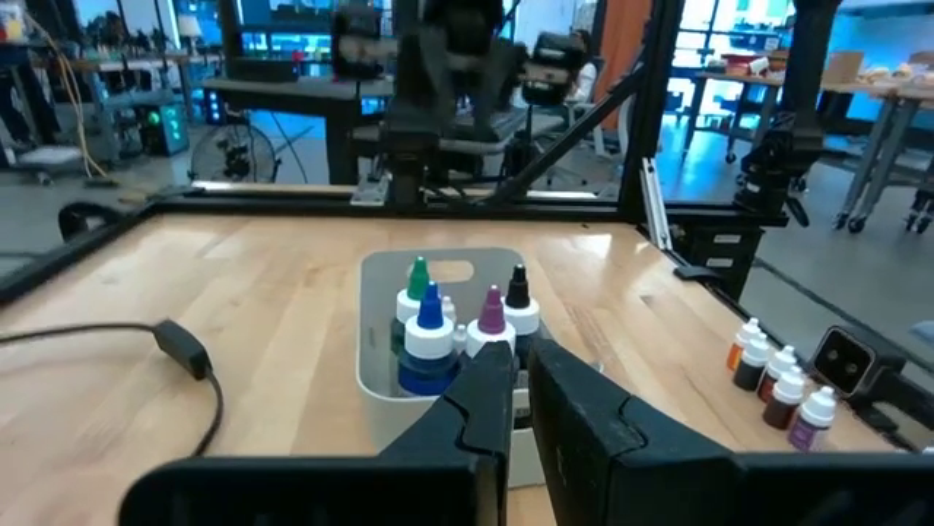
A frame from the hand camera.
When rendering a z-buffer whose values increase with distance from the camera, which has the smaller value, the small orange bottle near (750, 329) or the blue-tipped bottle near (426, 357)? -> The blue-tipped bottle
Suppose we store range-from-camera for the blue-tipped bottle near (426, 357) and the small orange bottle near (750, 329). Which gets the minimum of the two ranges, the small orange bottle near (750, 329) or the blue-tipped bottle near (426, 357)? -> The blue-tipped bottle
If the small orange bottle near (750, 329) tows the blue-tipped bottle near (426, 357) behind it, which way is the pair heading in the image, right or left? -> Right
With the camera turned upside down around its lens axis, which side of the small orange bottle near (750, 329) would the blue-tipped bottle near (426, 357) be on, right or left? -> Right
